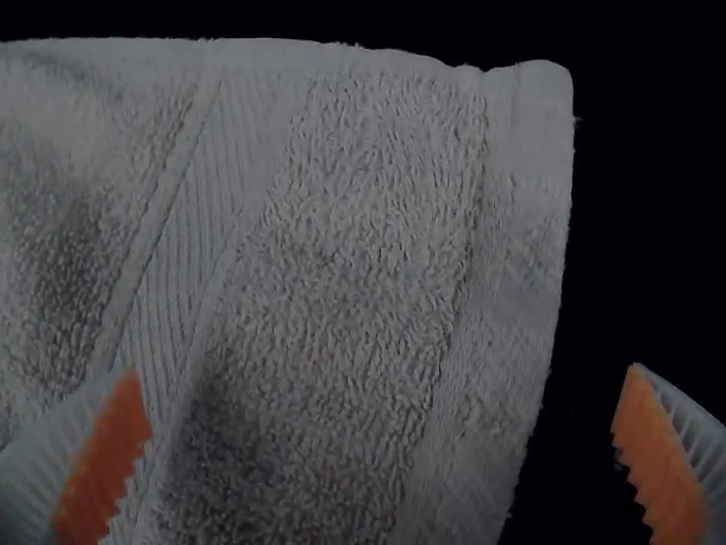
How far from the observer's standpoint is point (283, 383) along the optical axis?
0.12m

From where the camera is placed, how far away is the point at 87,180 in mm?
142

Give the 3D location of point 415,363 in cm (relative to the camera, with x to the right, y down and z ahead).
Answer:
(1.0, 1.7, 12.0)

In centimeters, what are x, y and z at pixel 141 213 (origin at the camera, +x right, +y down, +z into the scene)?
(-4.9, -1.3, 13.9)

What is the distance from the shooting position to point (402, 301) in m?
0.12

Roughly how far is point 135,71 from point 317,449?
103 mm

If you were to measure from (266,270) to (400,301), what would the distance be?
0.03m

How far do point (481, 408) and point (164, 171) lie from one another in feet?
0.28

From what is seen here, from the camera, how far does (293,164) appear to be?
0.447 feet

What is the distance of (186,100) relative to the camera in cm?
14.7

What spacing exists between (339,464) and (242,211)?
0.06 metres

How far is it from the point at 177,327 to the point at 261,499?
0.04 m

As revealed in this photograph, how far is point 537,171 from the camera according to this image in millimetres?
127

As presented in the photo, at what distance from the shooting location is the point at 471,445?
0.11m

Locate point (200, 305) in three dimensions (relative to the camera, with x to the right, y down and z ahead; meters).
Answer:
(-0.033, 0.007, 0.131)

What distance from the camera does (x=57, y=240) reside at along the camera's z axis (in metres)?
0.14

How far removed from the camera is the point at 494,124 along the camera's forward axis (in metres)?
0.13

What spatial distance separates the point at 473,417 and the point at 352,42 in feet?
0.29
